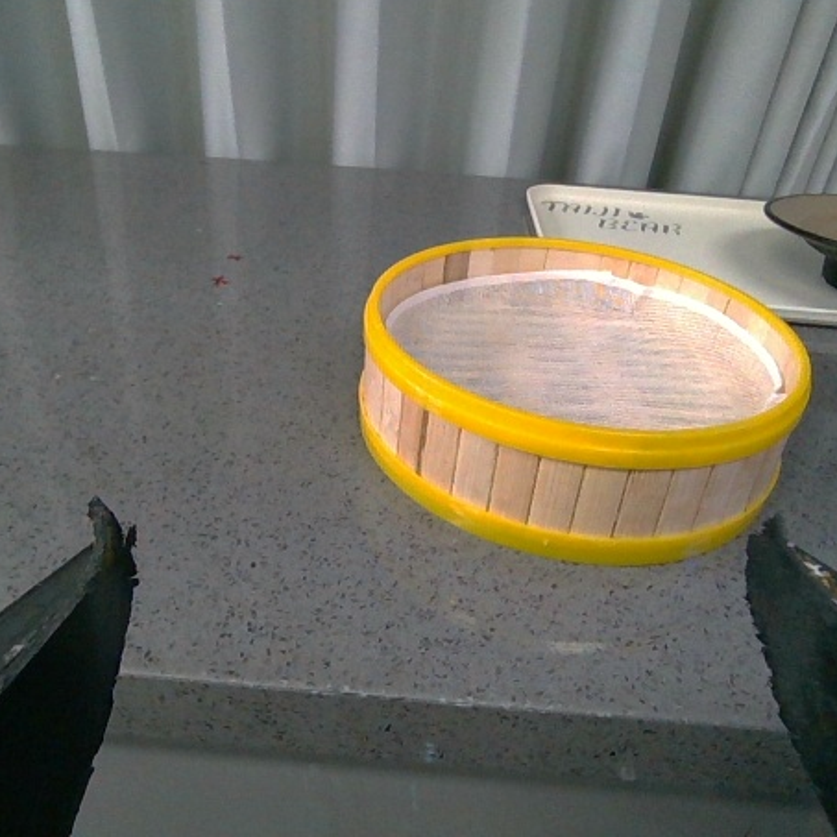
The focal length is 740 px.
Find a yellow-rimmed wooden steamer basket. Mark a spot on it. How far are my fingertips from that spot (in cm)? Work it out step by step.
Where the fingertips would meet: at (431, 560), depth ≈ 10.2 cm
Yellow-rimmed wooden steamer basket: at (653, 468), depth ≈ 28.6 cm
Forward = object depth - fingertip depth = 28.6 - 10.2 = 18.4 cm
Right of the fingertips ≈ 10.3 cm
Down from the fingertips ≈ 0.3 cm
Straight-line distance = √(forward² + right² + down²) = √(18.4² + 10.3² + 0.3²) = 21.1 cm
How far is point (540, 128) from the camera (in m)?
0.786
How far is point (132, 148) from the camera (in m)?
0.826
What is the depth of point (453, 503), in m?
0.324
